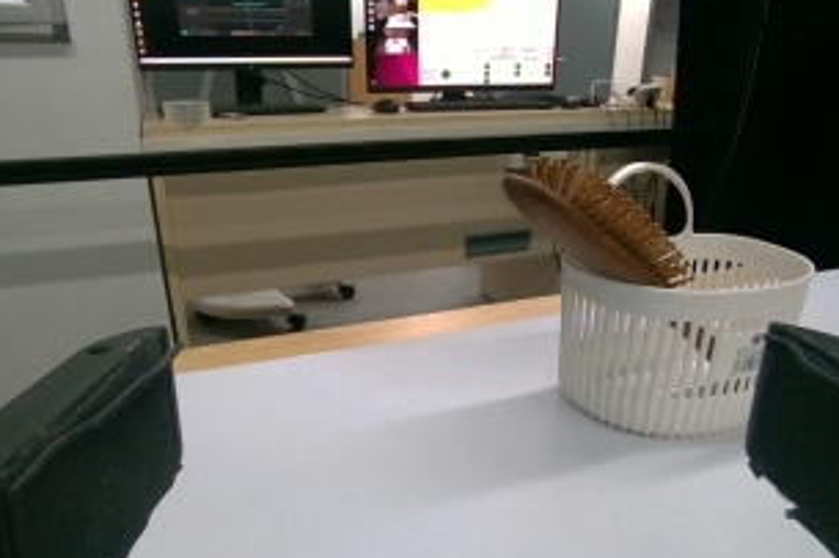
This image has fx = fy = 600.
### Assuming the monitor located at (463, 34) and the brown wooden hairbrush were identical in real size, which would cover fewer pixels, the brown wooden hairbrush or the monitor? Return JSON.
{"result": "the monitor"}

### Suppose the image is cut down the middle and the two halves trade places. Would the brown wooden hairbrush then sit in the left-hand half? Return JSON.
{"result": "yes"}

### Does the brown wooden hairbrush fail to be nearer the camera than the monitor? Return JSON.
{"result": "no"}

